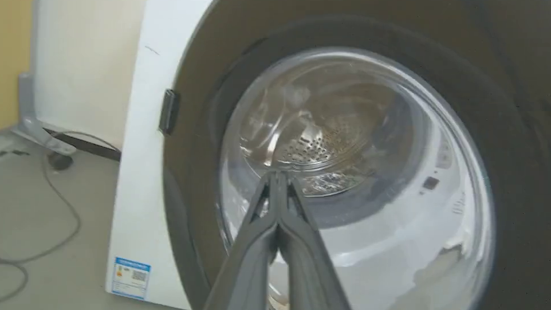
### Which one's nearer, the surface at (16,276) or the surface at (124,187)?
[1] the surface at (16,276) [2] the surface at (124,187)
[2] the surface at (124,187)

### Camera distance of the surface at (176,67)?
[1] 104 millimeters [2] 202 millimeters [3] 767 millimeters [4] 394 millimeters
[4] 394 millimeters

### how far the surface at (47,134) from the surface at (60,118)
[1] 48 millimeters [2] 72 millimeters [3] 164 millimeters [4] 109 millimeters
[2] 72 millimeters

### Distance of the surface at (18,265) from camera < 460 millimeters?
[1] No [2] Yes
[1] No

### Judging by depth only, is the surface at (47,134) nearer to the viewer than the surface at (140,195)?
[1] No [2] Yes
[1] No

### How far is the surface at (16,276) away from the surface at (124,187)?
[1] 107 millimeters [2] 386 millimeters [3] 733 millimeters [4] 204 millimeters
[2] 386 millimeters

### Can you tell how far the surface at (60,118) is from the camera?
[1] 1473 millimeters [2] 2188 millimeters [3] 667 millimeters [4] 992 millimeters
[4] 992 millimeters

